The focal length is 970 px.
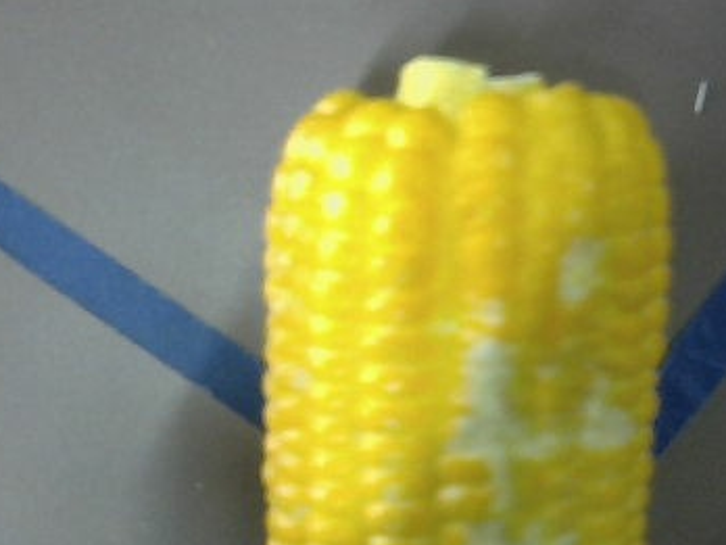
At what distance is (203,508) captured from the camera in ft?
0.544

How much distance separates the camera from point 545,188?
11.0 centimetres

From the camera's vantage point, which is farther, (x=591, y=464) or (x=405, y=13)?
(x=405, y=13)

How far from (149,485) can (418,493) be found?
0.228ft

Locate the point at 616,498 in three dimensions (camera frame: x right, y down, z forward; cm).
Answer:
(3.1, 2.8, 11.8)

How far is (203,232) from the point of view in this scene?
15.8cm

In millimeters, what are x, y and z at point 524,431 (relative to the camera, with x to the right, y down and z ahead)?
(19, 19, 113)

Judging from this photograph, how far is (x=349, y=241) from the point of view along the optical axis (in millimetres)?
111

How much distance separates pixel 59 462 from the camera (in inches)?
6.61

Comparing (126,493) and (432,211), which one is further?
(126,493)

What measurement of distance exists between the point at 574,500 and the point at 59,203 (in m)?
0.096

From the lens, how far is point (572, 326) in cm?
11.1

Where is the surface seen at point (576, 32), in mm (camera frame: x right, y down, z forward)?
(32, -36, 145)

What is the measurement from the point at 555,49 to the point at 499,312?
5.4 centimetres

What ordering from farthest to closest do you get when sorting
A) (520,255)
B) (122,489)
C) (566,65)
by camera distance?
(122,489), (566,65), (520,255)

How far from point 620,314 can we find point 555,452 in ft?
0.059

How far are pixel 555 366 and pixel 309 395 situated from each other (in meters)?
0.030

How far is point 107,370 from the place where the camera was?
0.164 meters

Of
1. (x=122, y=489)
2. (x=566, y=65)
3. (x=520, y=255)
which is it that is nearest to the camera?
(x=520, y=255)

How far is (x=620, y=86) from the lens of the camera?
0.146 m

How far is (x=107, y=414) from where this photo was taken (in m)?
0.165

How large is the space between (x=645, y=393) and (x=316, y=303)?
0.042 metres

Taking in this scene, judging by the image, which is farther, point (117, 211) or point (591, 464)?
point (117, 211)
